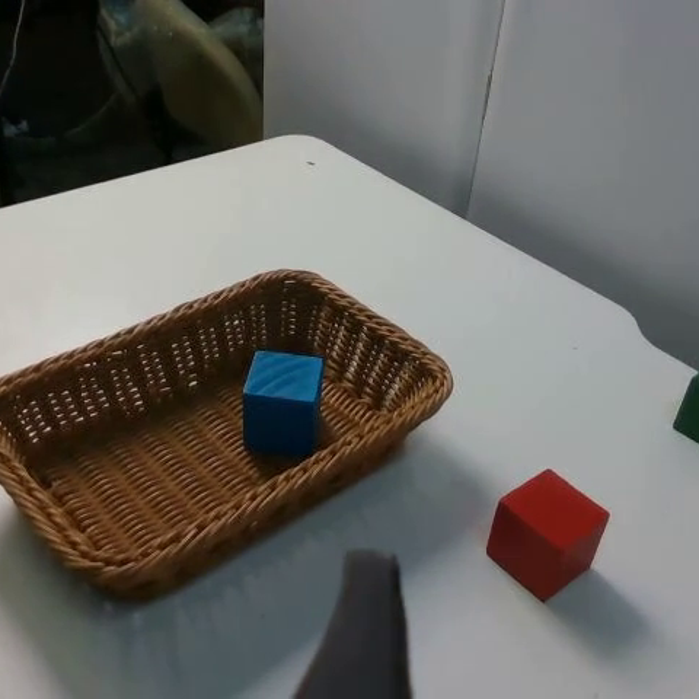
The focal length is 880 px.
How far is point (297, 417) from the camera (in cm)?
60.3
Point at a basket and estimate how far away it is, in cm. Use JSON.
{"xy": [109, 440], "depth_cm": 63.7}
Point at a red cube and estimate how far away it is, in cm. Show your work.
Pixel: (546, 535)
Endpoints: (513, 575), (577, 489)
Span in pixels = √((577 - 513)² + (575 - 489)²) = 107 px
True span ≈ 6.8 cm
Distance from the camera = focal length × true span / span in pixels = 880 × 6.8 / 107 = 55.9 cm
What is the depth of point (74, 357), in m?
0.614
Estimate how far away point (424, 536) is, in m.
0.592
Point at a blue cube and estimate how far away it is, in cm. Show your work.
Pixel: (284, 382)
Endpoints: (278, 455), (285, 354)
Span in pixels = √((285 - 278)² + (455 - 354)²) = 101 px
True span ≈ 7.2 cm
Distance from the camera = focal length × true span / span in pixels = 880 × 7.2 / 101 = 62.7 cm
